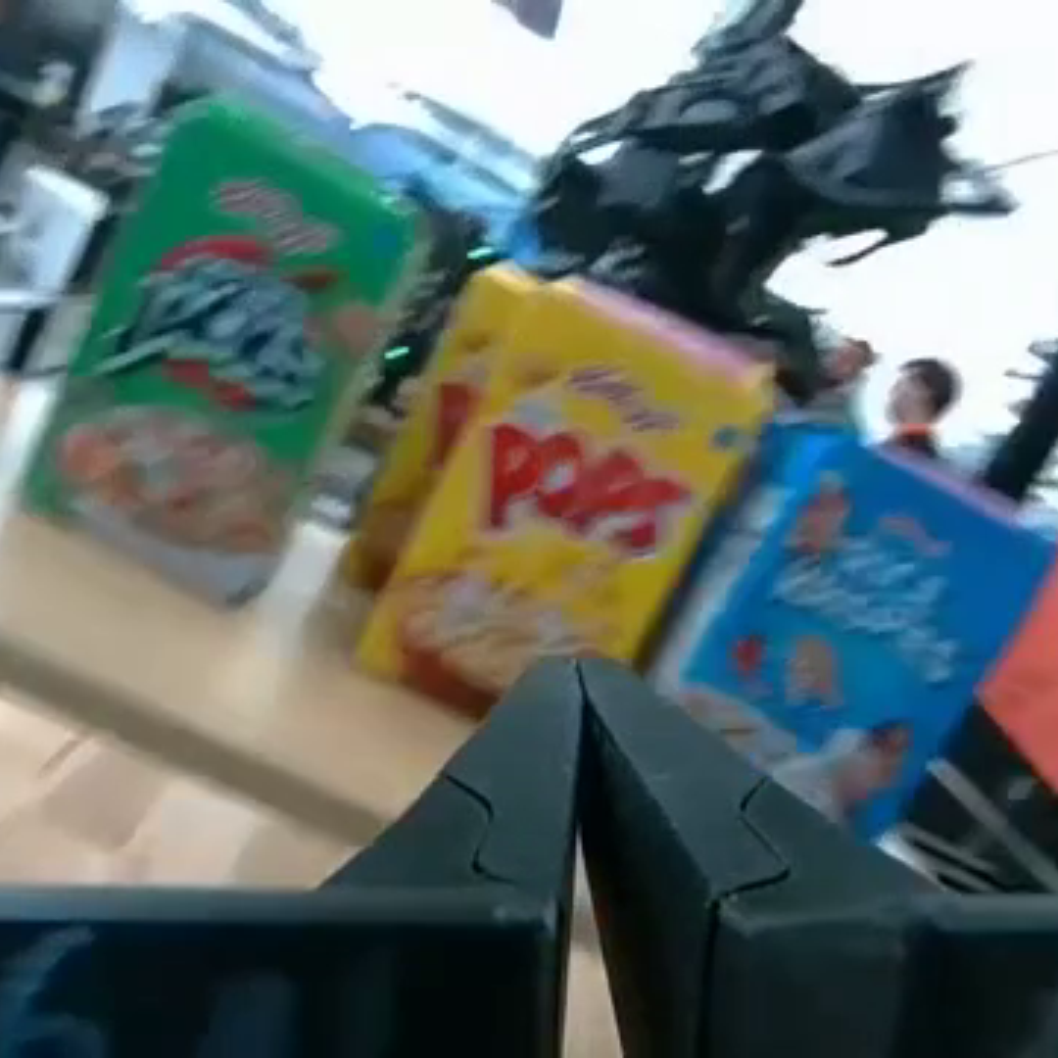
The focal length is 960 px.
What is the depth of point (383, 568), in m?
0.349
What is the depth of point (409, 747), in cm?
25.3
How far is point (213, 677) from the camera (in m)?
0.237
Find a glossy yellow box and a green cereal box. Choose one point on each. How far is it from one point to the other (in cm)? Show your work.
Glossy yellow box: at (586, 480), depth ≈ 27.2 cm
Green cereal box: at (265, 251), depth ≈ 26.1 cm
Gap across the image ≈ 10.8 cm
Depth gap = 27.2 - 26.1 = 1.1 cm
Distance = √(gap across the image² + depth gap²) = √(10.8² + 1.1²) = 10.9 cm
